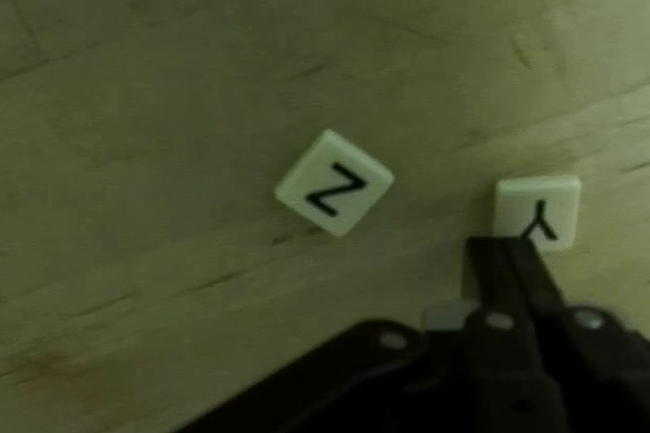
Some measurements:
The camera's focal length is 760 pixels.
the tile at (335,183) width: 19 mm
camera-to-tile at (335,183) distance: 160 mm
